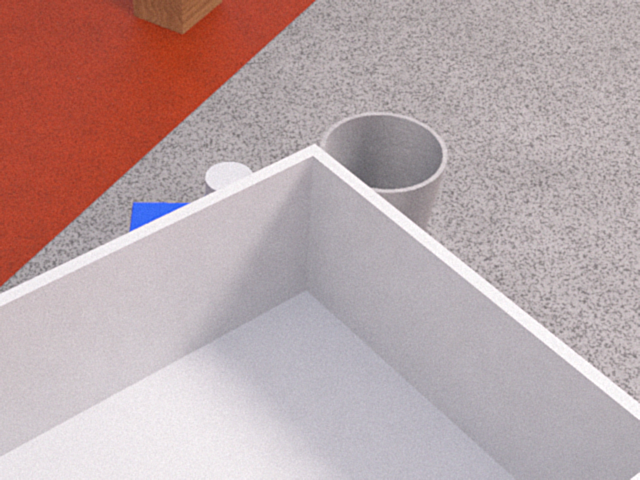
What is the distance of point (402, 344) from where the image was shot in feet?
2.68

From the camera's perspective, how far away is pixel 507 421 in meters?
0.76

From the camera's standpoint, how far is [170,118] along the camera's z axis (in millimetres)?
2055

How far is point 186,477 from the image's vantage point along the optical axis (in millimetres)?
770

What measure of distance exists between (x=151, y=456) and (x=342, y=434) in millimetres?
115

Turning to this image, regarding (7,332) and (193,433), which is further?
(193,433)

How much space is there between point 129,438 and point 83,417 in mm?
33

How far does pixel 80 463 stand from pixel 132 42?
4.957 ft

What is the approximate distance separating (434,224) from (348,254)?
0.14 m

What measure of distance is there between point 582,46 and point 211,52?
1.15 metres

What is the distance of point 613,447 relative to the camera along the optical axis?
691mm

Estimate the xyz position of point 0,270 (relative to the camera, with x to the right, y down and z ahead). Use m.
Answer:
(-0.435, 0.042, 1.791)

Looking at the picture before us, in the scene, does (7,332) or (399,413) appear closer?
(7,332)

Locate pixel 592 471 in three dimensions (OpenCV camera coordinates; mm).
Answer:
(148, 126, 715)

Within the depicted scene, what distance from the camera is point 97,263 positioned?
735 millimetres

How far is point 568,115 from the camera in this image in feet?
3.44

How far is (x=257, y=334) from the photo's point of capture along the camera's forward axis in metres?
0.86

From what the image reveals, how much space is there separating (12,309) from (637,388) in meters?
0.40

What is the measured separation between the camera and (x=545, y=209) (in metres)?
0.96

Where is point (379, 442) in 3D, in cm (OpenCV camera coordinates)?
(3.6, 12.2, 79.5)
